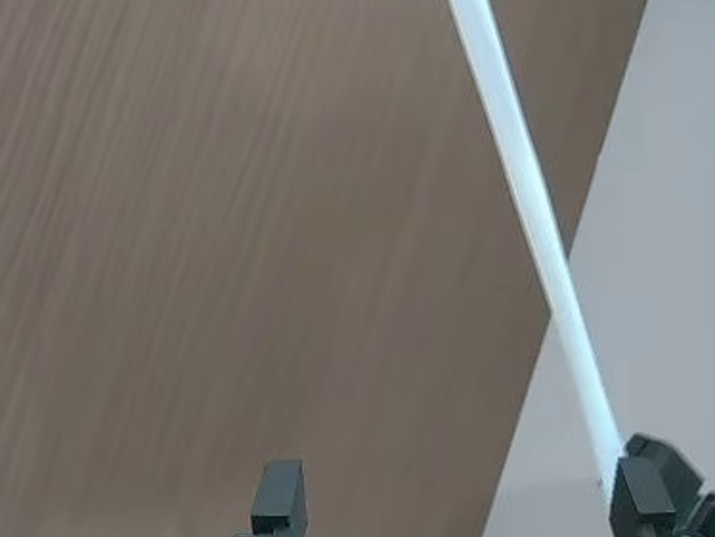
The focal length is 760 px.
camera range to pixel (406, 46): 51 centimetres.
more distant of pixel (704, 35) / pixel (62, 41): Pixel (704, 35).
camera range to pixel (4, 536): 36 centimetres.
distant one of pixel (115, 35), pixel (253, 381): Pixel (253, 381).
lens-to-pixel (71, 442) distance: 37 centimetres.
